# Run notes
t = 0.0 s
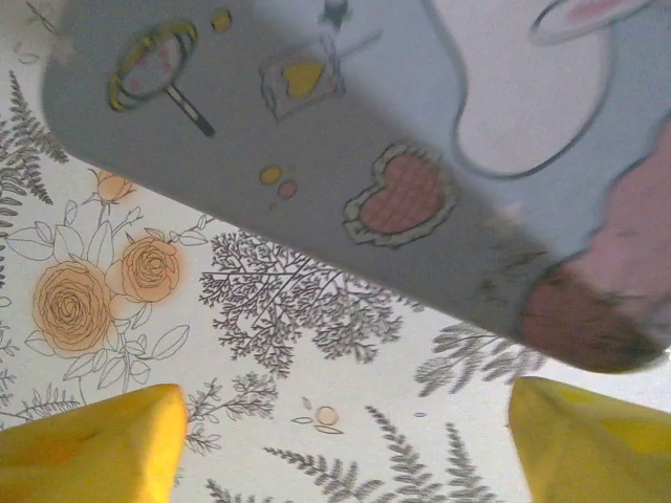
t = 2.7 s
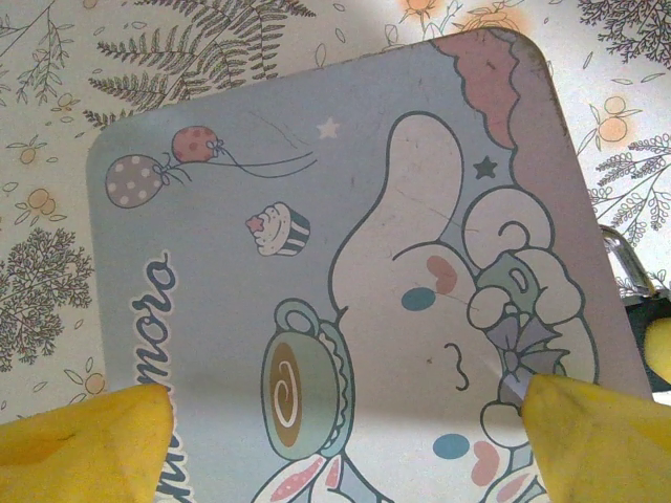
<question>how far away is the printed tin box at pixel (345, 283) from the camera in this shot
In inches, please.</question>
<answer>About 3.9 in.</answer>
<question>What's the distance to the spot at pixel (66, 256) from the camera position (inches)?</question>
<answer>Depth: 7.7 in.</answer>
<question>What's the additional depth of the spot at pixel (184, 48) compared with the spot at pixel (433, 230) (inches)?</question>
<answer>Roughly 4.1 in farther from the camera.</answer>
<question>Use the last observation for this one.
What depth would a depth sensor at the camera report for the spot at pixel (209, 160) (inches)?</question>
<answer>Depth: 4.3 in.</answer>
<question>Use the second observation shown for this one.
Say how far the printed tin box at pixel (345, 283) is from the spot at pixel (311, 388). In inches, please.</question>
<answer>Straight line: 1.0 in.</answer>
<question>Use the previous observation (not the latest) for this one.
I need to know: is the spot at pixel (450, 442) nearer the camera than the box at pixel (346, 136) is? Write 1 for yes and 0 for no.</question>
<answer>0</answer>
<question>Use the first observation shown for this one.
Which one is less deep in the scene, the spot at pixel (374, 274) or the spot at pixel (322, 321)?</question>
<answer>The nearer one is the spot at pixel (374, 274).</answer>
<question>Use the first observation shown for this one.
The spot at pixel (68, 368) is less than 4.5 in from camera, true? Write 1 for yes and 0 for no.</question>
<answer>0</answer>
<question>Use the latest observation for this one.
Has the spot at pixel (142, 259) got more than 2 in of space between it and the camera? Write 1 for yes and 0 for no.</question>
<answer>1</answer>
